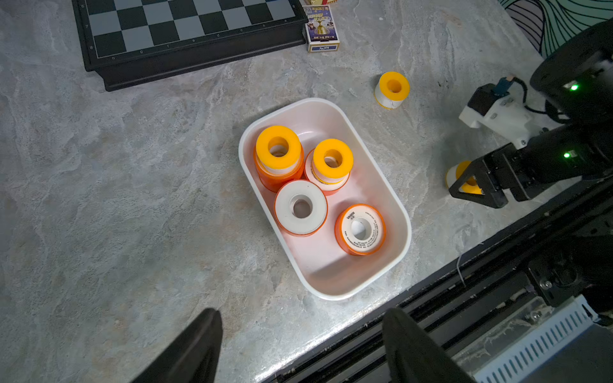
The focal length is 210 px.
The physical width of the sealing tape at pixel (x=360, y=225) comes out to 75 mm.
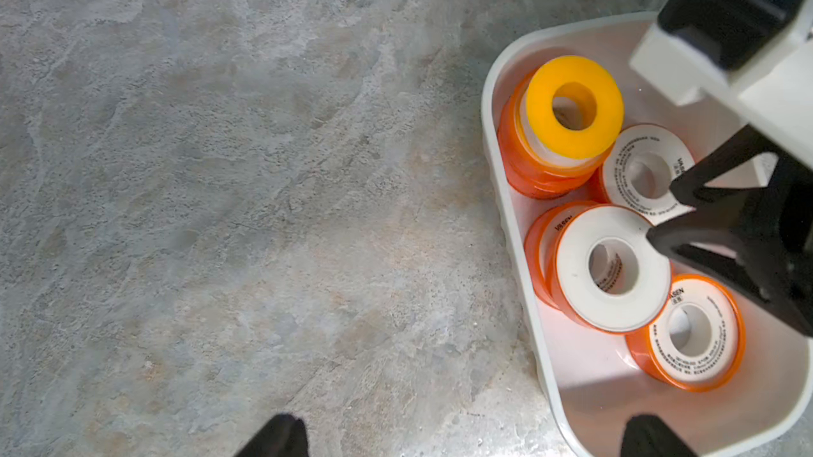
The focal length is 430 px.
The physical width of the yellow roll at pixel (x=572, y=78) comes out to 58 mm.
